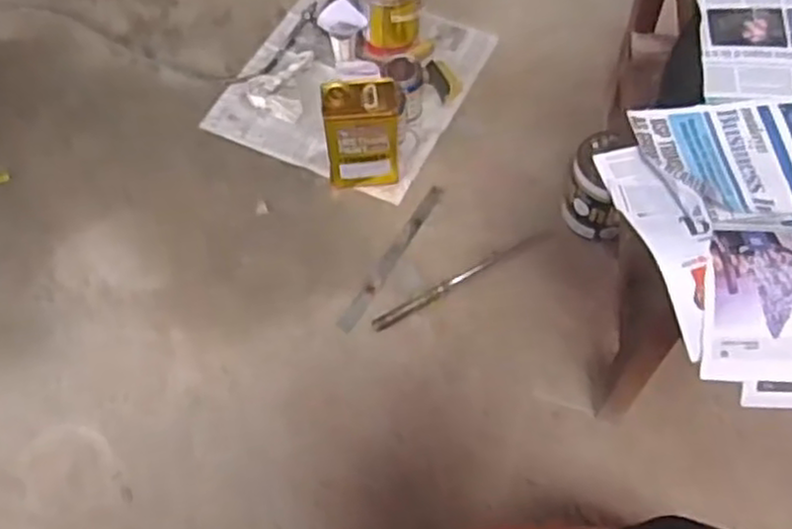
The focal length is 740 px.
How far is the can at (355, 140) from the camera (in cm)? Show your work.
Opposite edges: (360, 79), (360, 188)
True span ≈ 25.3 cm
Apparent span = 188 - 79 = 109 px
Depth = focal length · true span / apparent span = 740 · 25.3 / 109 = 171.8 cm
